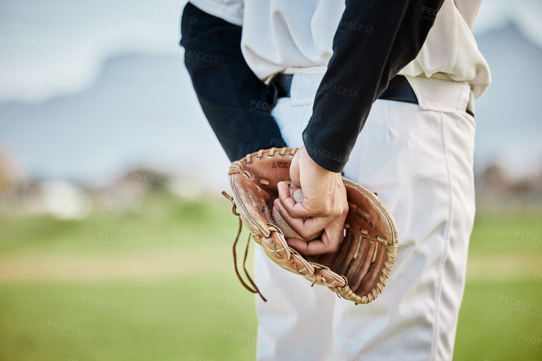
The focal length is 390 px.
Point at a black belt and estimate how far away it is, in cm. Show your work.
Pixel: (390, 93)
Endpoints: (267, 86), (469, 102)
Apparent size = √((469 − 267)² + (102 − 86)²) = 203 px
Real size ≈ 28.8 cm
Distance from the camera = focal length × real size ÷ apparent size = 390 × 28.8 ÷ 203 = 55.3 cm
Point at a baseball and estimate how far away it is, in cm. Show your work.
Pixel: (283, 223)
Endpoints: (290, 189), (293, 238)
Apparent size = √((293 − 290)² + (238 − 189)²) = 49 px
Real size ≈ 7.1 cm
Distance from the camera = focal length × real size ÷ apparent size = 390 × 7.1 ÷ 49 = 56.5 cm
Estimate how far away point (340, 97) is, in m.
0.44
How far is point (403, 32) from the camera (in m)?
0.42
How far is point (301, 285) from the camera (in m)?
0.69
